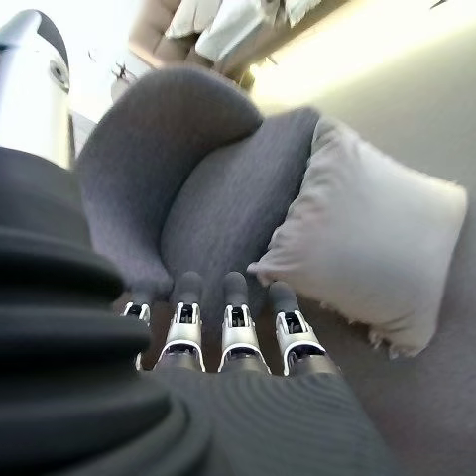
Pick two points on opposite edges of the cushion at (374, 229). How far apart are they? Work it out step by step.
True span ≈ 33.1 cm
Edge pixels: (334, 306), (408, 168)
Apparent span = √((408 - 334)² + (306 - 168)²) = 157 px
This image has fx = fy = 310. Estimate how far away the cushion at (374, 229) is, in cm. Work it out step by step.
Distance = focal length · true span / apparent span = 310 · 33.1 / 157 = 65.4 cm
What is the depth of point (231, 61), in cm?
184.8
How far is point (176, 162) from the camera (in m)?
1.113
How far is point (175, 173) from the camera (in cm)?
113.3
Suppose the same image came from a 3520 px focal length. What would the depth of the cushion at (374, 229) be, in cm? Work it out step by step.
Distance = focal length · true span / apparent span = 3520 · 33.1 / 157 = 742.1 cm
